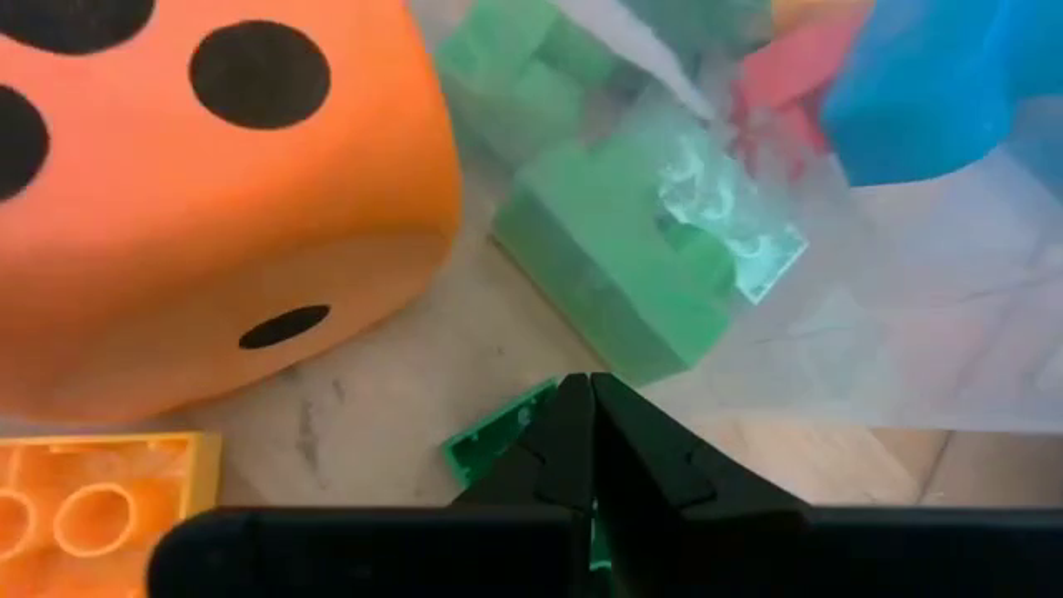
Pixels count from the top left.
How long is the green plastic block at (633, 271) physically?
About 6.5 cm
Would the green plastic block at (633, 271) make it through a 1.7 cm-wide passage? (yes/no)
No
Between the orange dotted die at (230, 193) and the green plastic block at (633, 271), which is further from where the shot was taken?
The green plastic block
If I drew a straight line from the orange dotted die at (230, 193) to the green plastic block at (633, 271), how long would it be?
About 9.4 cm
